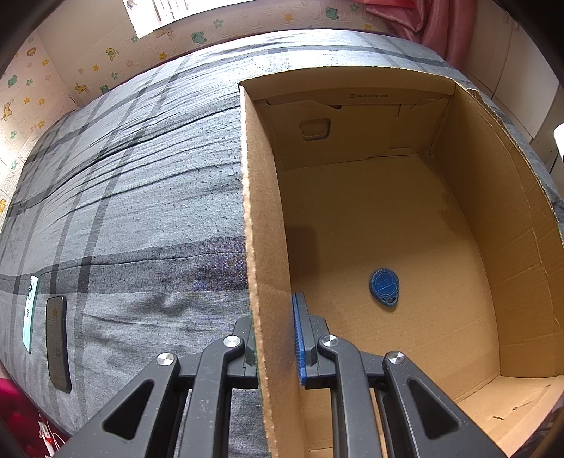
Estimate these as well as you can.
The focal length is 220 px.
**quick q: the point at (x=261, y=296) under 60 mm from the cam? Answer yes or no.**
no

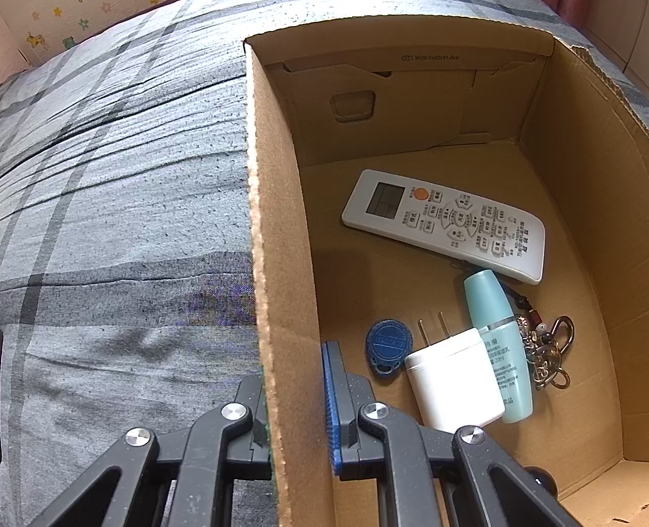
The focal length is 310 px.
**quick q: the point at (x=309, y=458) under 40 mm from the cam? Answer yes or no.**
no

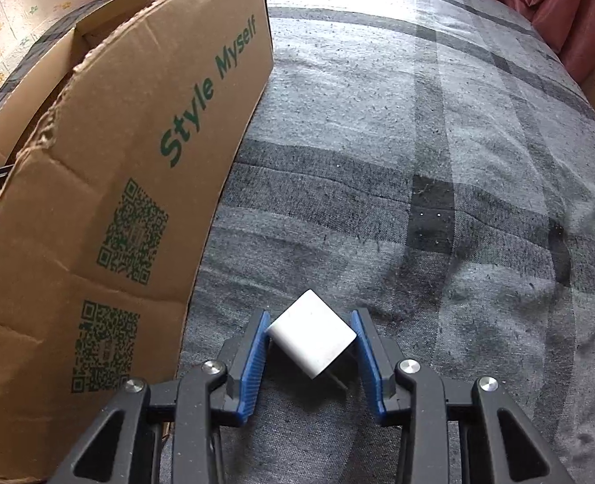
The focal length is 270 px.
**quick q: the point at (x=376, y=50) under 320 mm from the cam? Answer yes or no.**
yes

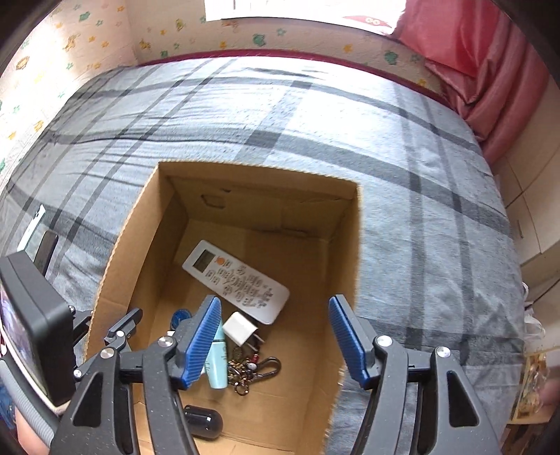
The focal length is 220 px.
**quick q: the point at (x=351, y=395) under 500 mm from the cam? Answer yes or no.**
yes

